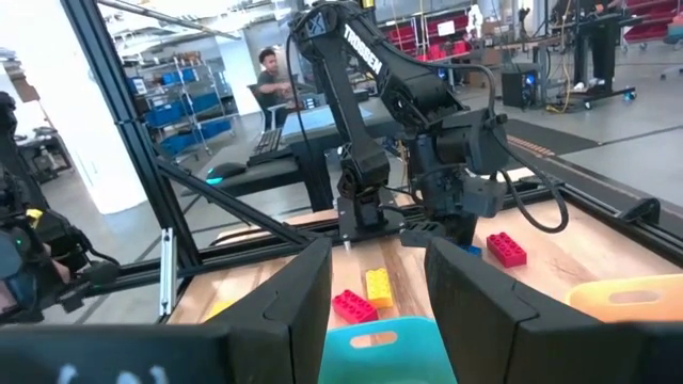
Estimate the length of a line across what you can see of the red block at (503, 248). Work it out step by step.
Real span ≈ 6.1 cm
Endpoints: (491, 235), (520, 265)
Apparent span = √((520 − 491)² + (265 − 235)²) = 42 px
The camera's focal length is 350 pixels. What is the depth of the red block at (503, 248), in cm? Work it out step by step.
Depth = focal length × real span ÷ apparent span = 350 × 6.1 ÷ 42 = 50.8 cm
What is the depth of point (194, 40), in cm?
467.4
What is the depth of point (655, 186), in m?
2.163
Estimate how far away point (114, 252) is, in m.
2.901
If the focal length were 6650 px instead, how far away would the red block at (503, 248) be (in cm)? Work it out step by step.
Depth = focal length × real span ÷ apparent span = 6650 × 6.1 ÷ 42 = 965.8 cm
